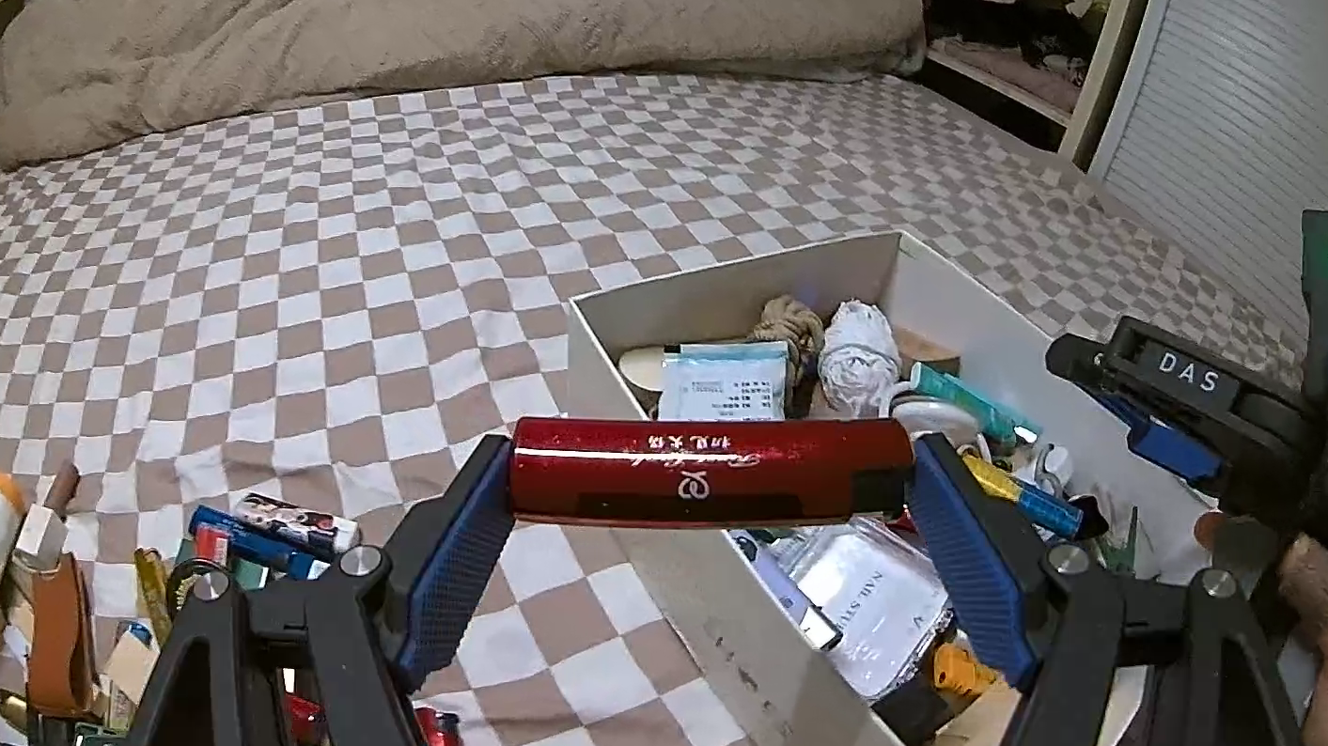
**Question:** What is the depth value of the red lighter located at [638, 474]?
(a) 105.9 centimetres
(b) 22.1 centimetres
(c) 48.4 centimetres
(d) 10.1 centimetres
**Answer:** (d) 10.1 centimetres

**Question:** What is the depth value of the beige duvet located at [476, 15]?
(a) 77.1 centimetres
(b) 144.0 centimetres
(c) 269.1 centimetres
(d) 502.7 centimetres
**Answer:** (a) 77.1 centimetres

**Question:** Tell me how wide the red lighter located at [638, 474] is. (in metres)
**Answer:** 0.020 metres

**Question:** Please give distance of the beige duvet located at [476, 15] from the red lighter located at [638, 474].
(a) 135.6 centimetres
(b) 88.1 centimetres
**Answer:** (b) 88.1 centimetres

